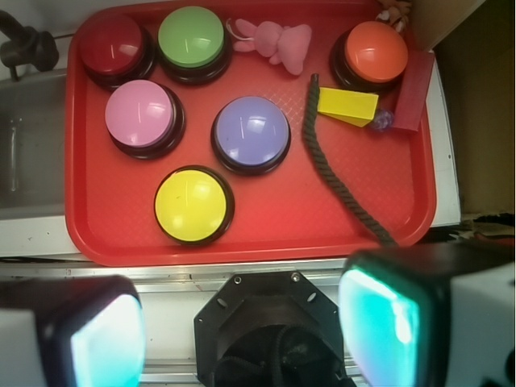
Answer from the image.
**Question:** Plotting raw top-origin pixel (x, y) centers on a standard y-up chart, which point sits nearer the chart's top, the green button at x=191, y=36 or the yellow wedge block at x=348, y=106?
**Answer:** the yellow wedge block

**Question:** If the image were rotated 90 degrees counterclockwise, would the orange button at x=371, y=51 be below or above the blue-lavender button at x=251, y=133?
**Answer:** above

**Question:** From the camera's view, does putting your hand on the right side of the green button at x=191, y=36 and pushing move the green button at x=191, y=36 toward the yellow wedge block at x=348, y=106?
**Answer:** no

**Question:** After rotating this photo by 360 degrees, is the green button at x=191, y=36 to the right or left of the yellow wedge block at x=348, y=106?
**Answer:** left

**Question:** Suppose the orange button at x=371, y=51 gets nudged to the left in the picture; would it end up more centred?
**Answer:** yes

